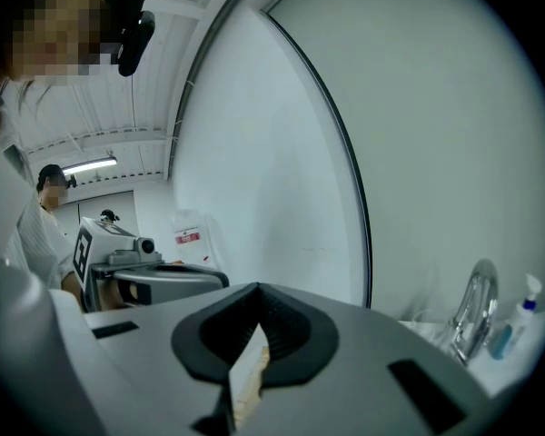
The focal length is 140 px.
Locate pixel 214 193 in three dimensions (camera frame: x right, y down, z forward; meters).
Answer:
(-0.385, -0.167, 0.864)

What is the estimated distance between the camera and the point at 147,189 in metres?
2.754

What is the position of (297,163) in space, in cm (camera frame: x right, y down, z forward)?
(7.4, -16.1, 38.4)

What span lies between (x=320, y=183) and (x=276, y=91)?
1.203ft

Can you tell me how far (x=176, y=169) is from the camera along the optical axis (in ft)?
6.897

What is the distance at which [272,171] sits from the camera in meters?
0.464

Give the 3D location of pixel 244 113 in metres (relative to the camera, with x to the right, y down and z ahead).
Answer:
(-0.120, -0.466, 0.513)

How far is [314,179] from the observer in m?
0.355

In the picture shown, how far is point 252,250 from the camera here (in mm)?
642

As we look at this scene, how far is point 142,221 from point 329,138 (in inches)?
161.36

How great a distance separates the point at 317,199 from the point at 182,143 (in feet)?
6.792

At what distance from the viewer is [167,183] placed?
3.086 meters

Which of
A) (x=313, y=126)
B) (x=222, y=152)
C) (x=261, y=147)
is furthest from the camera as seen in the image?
(x=222, y=152)

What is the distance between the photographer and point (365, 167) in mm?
373

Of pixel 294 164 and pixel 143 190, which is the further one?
pixel 143 190

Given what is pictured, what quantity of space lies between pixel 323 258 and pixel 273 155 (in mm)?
365

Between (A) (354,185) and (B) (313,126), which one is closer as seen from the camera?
(B) (313,126)

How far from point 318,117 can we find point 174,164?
286.8 centimetres

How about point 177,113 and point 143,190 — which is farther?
point 143,190

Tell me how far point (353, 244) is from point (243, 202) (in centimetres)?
47.8

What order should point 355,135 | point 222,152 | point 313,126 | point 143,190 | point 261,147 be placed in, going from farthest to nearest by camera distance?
point 143,190 → point 222,152 → point 261,147 → point 355,135 → point 313,126

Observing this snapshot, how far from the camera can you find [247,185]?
0.584 m

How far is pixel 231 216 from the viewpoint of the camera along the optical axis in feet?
2.426
